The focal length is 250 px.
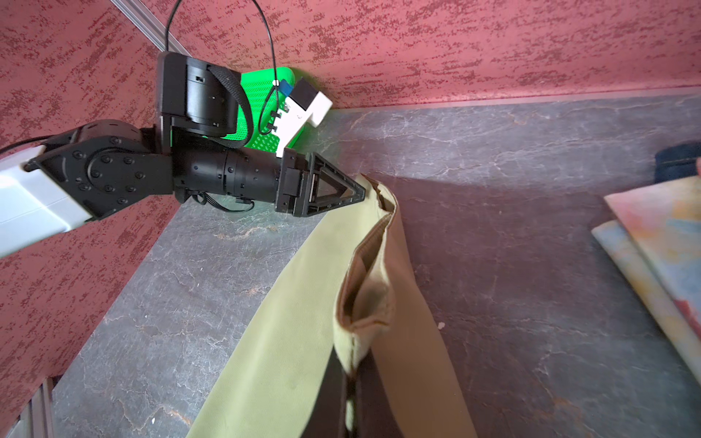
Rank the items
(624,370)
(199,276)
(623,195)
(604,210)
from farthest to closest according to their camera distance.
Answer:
(199,276) → (604,210) → (623,195) → (624,370)

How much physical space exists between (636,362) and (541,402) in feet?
0.227

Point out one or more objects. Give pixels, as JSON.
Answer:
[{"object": "olive skirt", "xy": [273, 341]}]

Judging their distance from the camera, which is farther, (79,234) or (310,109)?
(79,234)

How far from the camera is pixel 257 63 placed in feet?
1.741

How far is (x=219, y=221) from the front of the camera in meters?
0.512

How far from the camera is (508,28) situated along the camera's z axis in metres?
0.280

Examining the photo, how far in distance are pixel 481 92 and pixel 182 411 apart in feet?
1.934

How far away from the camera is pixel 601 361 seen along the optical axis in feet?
0.604

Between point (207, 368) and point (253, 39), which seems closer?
point (207, 368)

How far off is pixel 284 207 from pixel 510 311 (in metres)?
0.236

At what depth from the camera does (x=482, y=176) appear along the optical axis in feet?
0.968

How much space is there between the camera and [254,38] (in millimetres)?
470

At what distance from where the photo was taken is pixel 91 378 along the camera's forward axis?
1.521ft

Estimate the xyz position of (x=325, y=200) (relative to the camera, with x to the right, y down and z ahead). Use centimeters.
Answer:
(-2.4, -1.3, 27.9)

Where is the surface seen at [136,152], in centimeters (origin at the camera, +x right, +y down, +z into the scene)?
(-17.9, -4.8, 21.0)

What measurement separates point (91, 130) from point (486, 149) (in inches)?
15.90

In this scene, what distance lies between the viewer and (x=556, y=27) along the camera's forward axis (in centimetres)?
26.0
